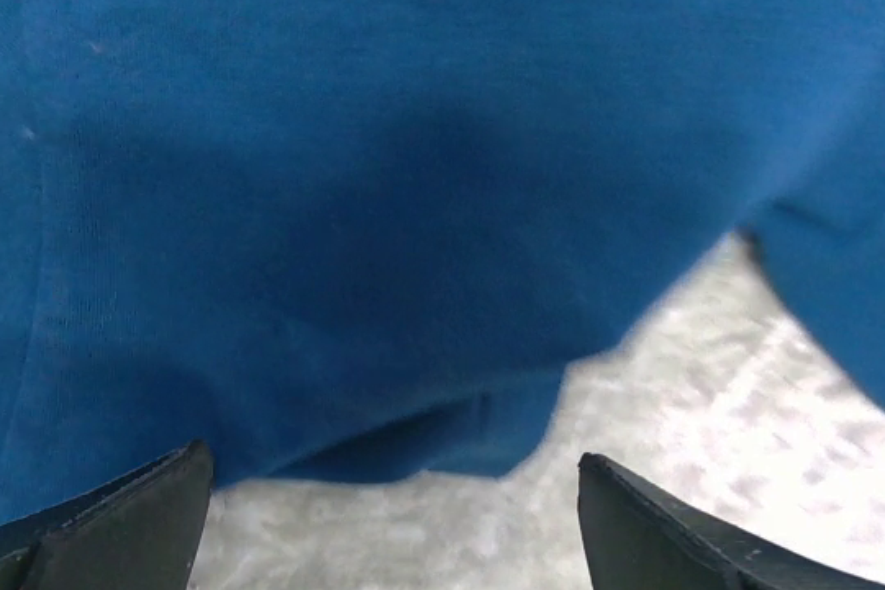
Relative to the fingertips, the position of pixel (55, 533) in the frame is lower.
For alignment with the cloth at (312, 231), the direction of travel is left.
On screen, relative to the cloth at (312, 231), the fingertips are lower.
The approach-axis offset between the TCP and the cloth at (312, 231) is 47 mm.
